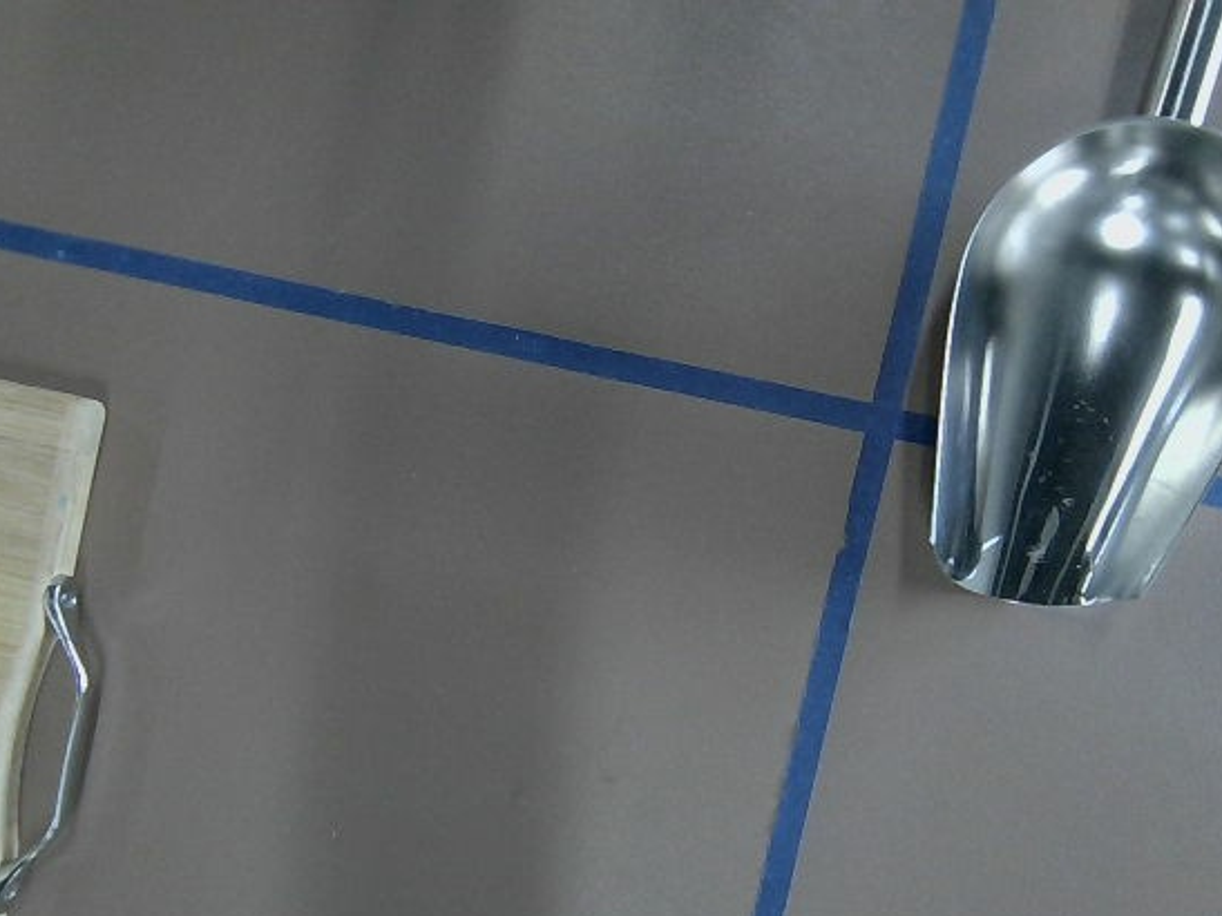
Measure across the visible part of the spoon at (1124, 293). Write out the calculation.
True span ≈ 17.2 cm
Opposite edges: (995, 595), (1213, 88)
Apparent span = √((1213 - 995)² + (595 - 88)²) = 552 px
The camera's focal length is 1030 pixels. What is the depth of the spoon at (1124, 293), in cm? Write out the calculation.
Depth = focal length × true span / apparent span = 1030 × 17.2 / 552 = 32.1 cm
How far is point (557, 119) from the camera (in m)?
0.348
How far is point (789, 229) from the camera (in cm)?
34.5
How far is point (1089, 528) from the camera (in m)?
0.323
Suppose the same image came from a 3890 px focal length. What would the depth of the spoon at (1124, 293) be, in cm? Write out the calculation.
Depth = focal length × true span / apparent span = 3890 × 17.2 / 552 = 121.2 cm
